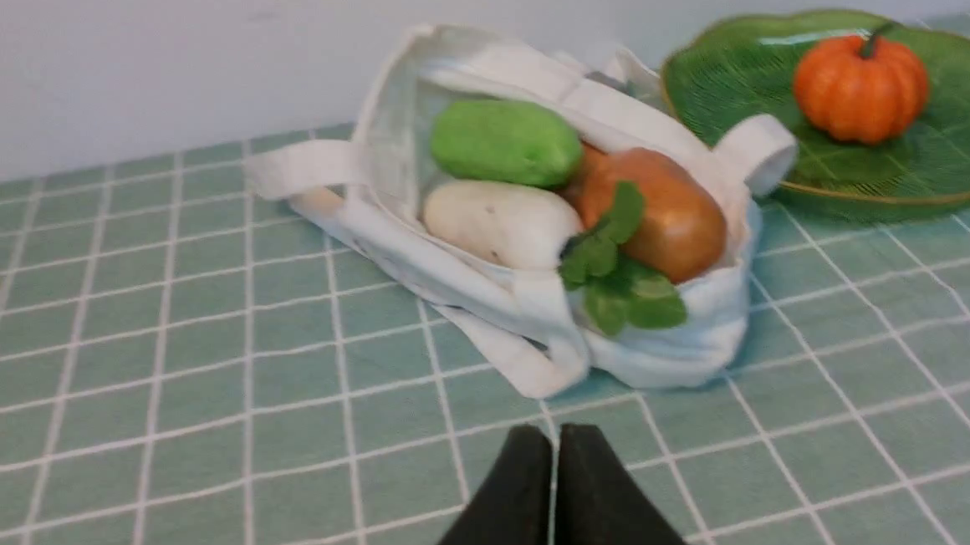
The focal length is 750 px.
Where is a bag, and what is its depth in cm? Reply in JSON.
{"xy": [511, 307], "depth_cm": 36.8}
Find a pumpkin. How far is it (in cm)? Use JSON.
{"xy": [860, 85], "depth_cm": 49.9}
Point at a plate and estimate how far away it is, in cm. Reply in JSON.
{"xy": [967, 152], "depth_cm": 51.6}
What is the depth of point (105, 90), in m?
0.52
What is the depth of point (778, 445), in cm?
35.5
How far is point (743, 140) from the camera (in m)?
0.40
